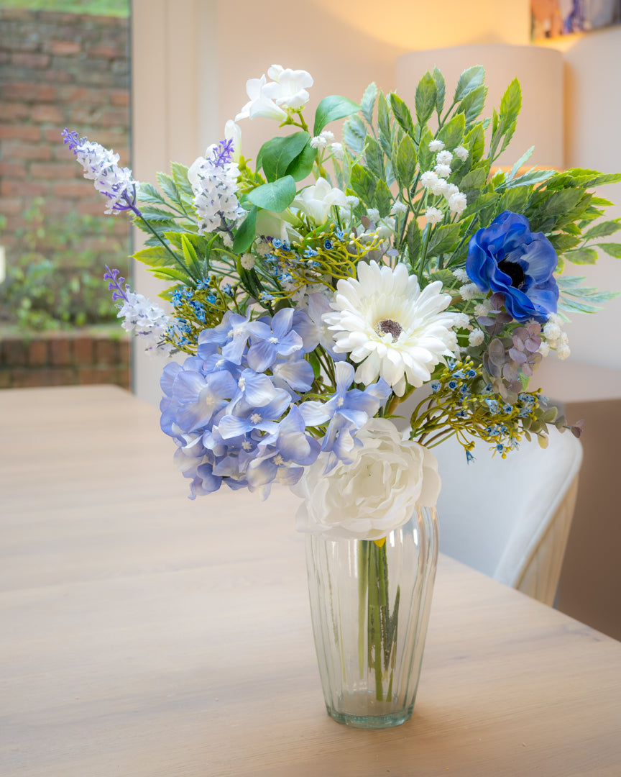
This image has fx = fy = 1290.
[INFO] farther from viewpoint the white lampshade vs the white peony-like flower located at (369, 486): The white lampshade.
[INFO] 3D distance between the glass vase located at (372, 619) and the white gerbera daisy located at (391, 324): 27.2 centimeters.
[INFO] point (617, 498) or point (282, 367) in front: Point (282, 367).
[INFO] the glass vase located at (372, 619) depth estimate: 115.8 centimeters.
